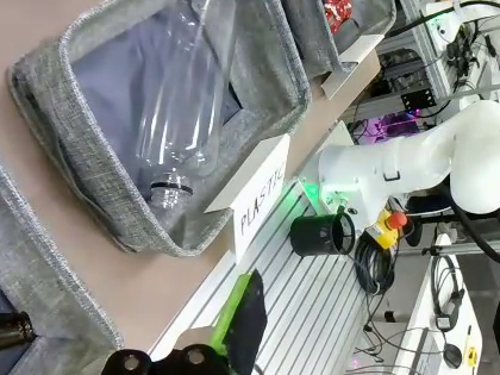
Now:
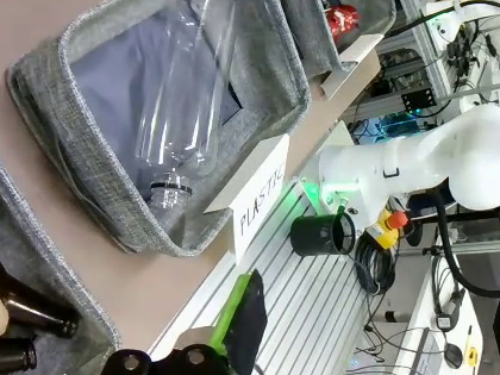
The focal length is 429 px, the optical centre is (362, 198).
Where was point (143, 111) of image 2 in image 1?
[144, 111]
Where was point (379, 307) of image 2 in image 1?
[378, 307]
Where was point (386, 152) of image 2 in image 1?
[386, 153]
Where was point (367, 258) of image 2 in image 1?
[366, 258]
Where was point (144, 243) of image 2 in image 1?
[145, 243]
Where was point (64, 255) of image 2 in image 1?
[67, 258]
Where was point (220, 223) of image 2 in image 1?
[221, 223]
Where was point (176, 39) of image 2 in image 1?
[177, 39]
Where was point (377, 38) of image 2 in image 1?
[378, 38]
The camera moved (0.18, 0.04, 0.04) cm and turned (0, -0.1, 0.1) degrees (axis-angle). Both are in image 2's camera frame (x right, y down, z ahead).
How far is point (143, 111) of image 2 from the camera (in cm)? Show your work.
Match in image 1: (144, 111)
Lens distortion: too large to triangulate
Estimated depth ≈ 40.4 cm
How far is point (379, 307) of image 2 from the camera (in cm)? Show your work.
Match in image 1: (378, 307)
Lens distortion: small
With the camera's turn undone = (378, 307) rotated by (0, 0.1, -0.1) degrees = (379, 307)
Parallax in x = 379 − 379 = 0 px, too small to triangulate
Estimated depth ≈ 109.8 cm
